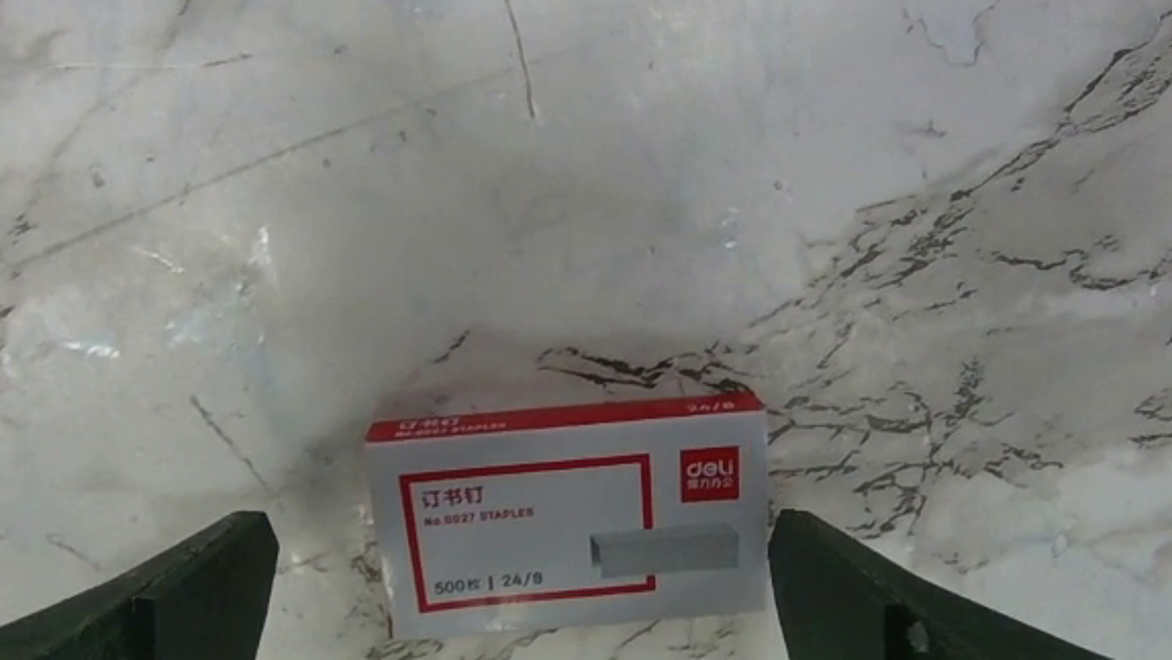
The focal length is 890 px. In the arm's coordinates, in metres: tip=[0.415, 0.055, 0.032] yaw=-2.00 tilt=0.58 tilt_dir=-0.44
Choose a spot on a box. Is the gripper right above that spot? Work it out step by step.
Box: pixel (572, 515)
Spot straight below the gripper: (525, 517)
Gap right in the image ≈ 0.009 m
Gap up in the image ≈ 0.001 m
Image right, in the arm's axes = (cos(yaw), sin(yaw)) = (cos(-2.00), sin(-2.00)) = (-0.416, -0.909)
Image up, in the arm's axes = (-sin(yaw), cos(yaw)) = (0.909, -0.416)
Move = gap right × image right + gap up × image up = 0.009 × (-0.416, -0.909) + 0.001 × (0.909, -0.416) = (-0.003, -0.009) m
New position = tip + move = (0.415, 0.055) + (-0.003, -0.009) = (0.412, 0.046) m
Length of the move = √((-0.003)² + (-0.009)²) = 0.009 m
Lined up (within 0.02 m)? 0.009 < 0.02, so yes
